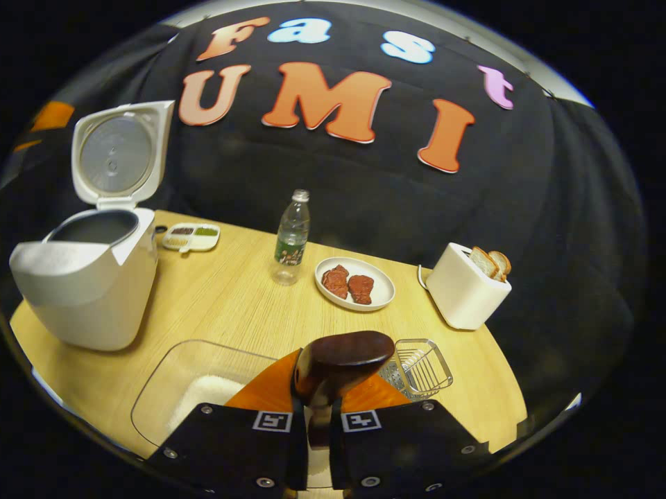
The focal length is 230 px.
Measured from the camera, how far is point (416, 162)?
672 mm

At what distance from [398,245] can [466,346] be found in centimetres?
51.3

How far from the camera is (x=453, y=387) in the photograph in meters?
0.294

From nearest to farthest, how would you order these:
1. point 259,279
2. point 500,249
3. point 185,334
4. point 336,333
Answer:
point 185,334 → point 336,333 → point 259,279 → point 500,249

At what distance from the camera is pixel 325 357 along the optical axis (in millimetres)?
66

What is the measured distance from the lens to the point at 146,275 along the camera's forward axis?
0.913ft

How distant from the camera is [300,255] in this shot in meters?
0.479

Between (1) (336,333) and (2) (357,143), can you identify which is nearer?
(1) (336,333)

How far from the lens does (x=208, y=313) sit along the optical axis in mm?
351

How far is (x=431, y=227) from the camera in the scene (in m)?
0.795

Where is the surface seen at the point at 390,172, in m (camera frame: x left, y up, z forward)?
(-0.197, 0.293, 0.695)

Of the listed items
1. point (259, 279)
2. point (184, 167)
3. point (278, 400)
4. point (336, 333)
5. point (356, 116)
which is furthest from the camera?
point (184, 167)

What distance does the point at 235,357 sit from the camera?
0.795 ft

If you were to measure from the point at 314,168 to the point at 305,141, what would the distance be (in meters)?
0.110

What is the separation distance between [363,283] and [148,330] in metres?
0.494

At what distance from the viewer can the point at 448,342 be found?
0.417 metres

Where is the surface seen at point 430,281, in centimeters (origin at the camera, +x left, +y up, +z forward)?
(-29.4, -10.5, 61.5)

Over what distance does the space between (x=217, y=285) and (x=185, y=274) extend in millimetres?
94

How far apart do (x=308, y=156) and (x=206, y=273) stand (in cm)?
51.1

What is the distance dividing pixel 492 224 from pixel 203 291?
1051 mm

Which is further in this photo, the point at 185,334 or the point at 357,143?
the point at 357,143

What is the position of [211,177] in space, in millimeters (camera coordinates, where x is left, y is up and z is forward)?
(455, 314, 709)

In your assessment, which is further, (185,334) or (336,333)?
(336,333)
